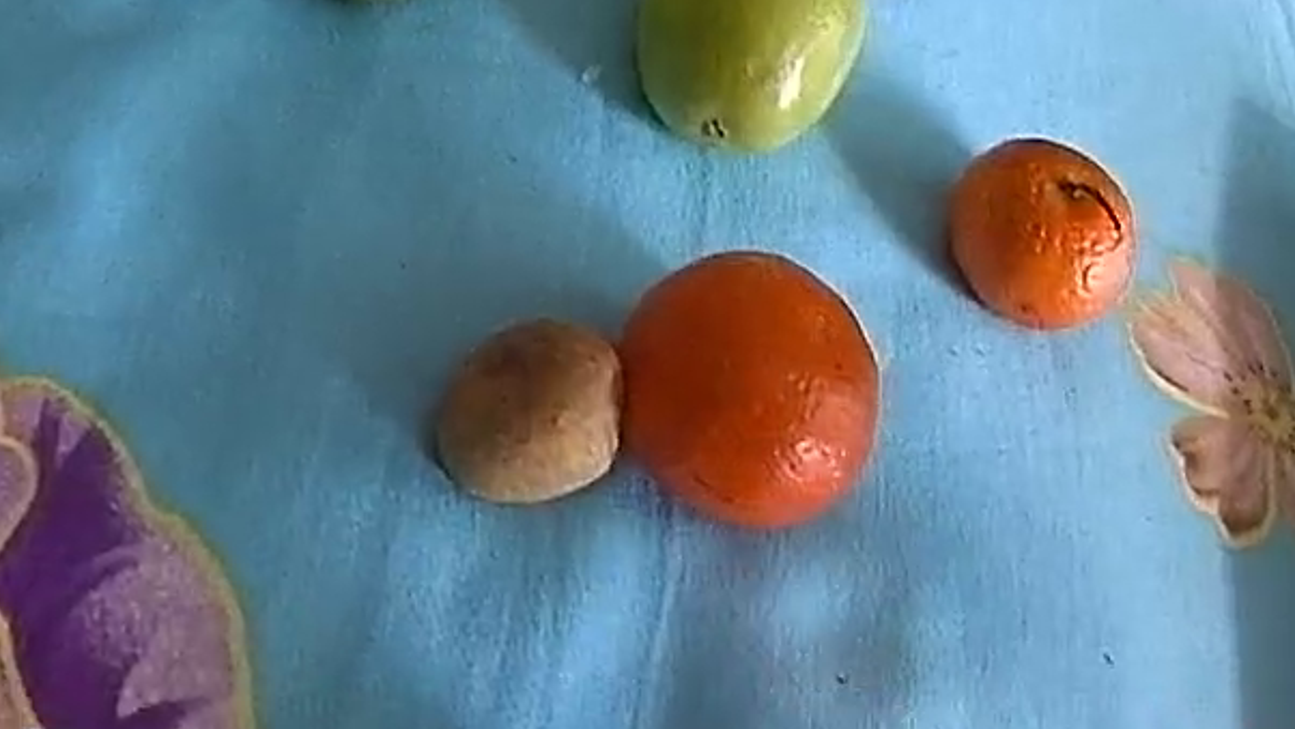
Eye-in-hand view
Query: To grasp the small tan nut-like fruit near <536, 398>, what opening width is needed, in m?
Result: 0.024 m
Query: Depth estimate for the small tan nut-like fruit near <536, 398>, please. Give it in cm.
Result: 16.8 cm
